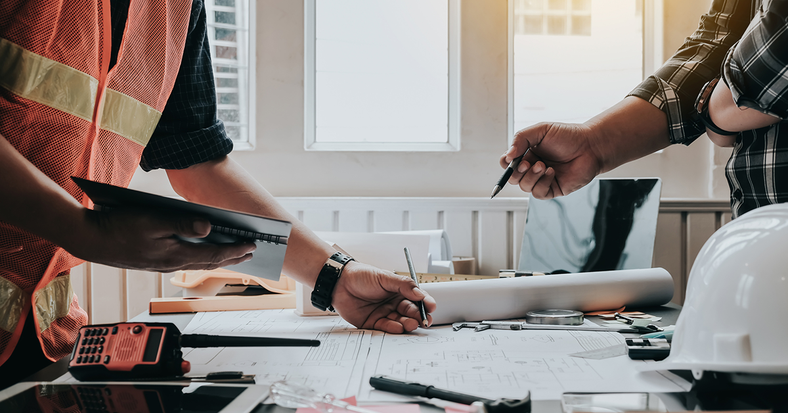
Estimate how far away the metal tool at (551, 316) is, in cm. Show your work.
Edges: (525, 317), (583, 317)
Actual size parallel to the image plane ≈ 9.6 cm
Size in pixels = 583 - 525 = 58 px
Focal length ≈ 490 px
Distance from the camera = focal length · actual size / size in pixels = 490 · 9.6 / 58 = 81.1 cm
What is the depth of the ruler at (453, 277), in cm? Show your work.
Edges: (396, 273), (498, 278)
Actual size parallel to the image plane ≈ 22.0 cm
Size in pixels = √((498 - 396)² + (278 - 273)²) = 102 px
Distance from the camera = focal length · actual size / size in pixels = 490 · 22.0 / 102 = 105.7 cm
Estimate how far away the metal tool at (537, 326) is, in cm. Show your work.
Edges: (452, 326), (629, 327)
Actual size parallel to the image plane ≈ 28.7 cm
Size in pixels = √((629 - 452)² + (327 - 326)²) = 177 px
Distance from the camera = focal length · actual size / size in pixels = 490 · 28.7 / 177 = 79.5 cm
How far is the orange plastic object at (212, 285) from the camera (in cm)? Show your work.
Edges: (150, 300), (295, 295)
Actual size parallel to the image plane ≈ 30.7 cm
Size in pixels = √((295 - 150)² + (300 - 295)²) = 145 px
Distance from the camera = focal length · actual size / size in pixels = 490 · 30.7 / 145 = 103.7 cm
